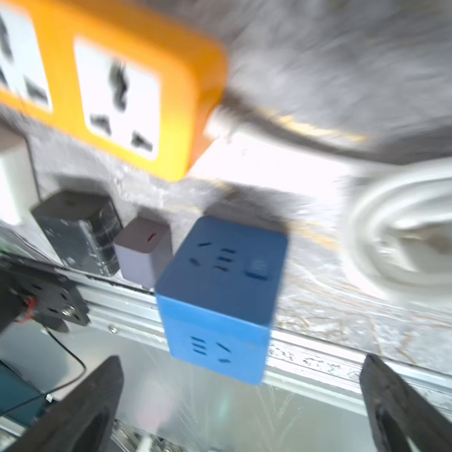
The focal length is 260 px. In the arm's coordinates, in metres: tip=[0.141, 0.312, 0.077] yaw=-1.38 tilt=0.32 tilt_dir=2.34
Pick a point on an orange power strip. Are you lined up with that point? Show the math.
Orange power strip: at (93, 65)
Where the gripper would land: (264, 307)
Error right in the picture ≈ -0.071 m
Error up in the picture ≈ 0.086 m
Picture right, in the arm's axes = (cos(yaw), sin(yaw)) = (cos(-1.38), sin(-1.38)) = (0.190, -0.982)
Picture up, in the arm's axes = (-sin(yaw), cos(yaw)) = (0.982, 0.190)
Move = error right * picture right + error up * picture up = -0.071 * (0.190, -0.982) + 0.086 * (0.982, 0.190) = (0.071, 0.086) m
Target = tip + move = (0.141, 0.312) + (0.071, 0.086) = (0.212, 0.398) m
Distance to move = sqrt(0.071^2 + 0.086^2) = 0.112 m
Lined up (within 0.02 m)? 0.112 >= 0.02, so no
